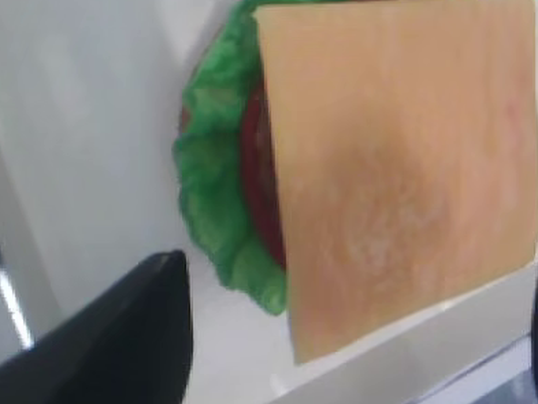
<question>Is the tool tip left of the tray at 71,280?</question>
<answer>No</answer>
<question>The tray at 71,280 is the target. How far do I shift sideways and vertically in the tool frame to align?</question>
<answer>Left by 7.8 centimetres / down by 3.5 centimetres</answer>
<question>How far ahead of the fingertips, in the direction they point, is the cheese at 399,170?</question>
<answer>4.9 centimetres</answer>
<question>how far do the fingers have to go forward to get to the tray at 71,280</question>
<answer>5.2 centimetres</answer>
